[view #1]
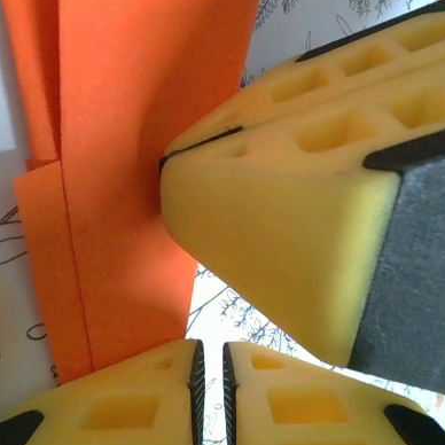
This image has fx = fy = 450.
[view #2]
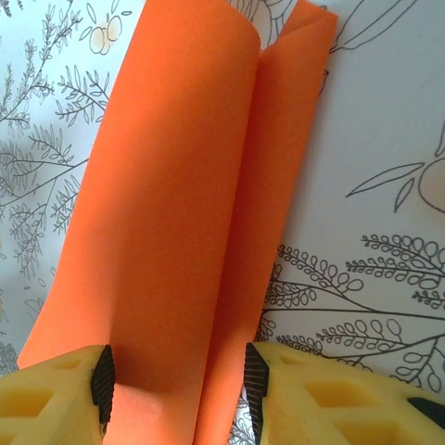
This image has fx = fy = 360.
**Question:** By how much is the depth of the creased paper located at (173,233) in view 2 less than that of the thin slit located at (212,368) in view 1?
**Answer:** 21 millimetres

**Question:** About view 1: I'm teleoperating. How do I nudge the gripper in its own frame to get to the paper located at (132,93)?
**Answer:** 13 millimetres left, 55 millimetres up, 3 millimetres forward

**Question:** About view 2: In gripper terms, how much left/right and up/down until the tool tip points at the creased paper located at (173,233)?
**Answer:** 2 millimetres left, 32 millimetres up

